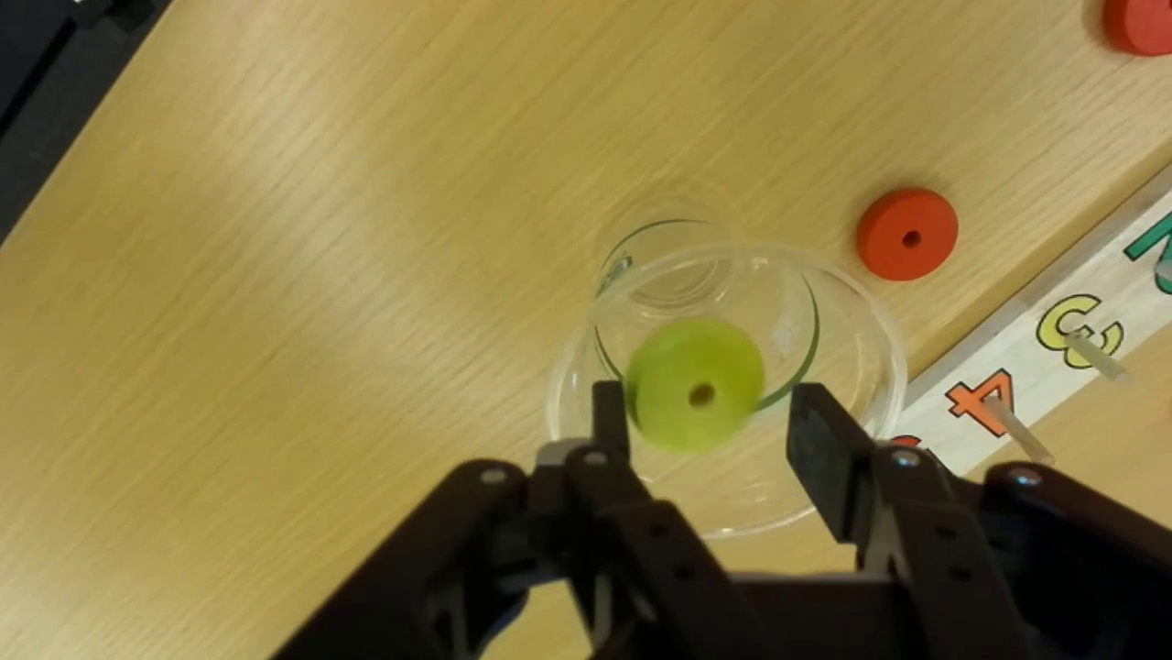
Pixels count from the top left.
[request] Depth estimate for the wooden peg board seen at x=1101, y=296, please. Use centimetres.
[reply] The wooden peg board seen at x=1101, y=296 sits about 27.4 centimetres away.
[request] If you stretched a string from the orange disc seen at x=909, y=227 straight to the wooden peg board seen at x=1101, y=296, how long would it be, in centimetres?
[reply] roughly 9.0 centimetres
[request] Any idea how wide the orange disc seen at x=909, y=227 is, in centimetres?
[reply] Just about 3.8 centimetres.
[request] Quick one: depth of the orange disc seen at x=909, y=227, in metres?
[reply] About 0.259 metres from the camera.
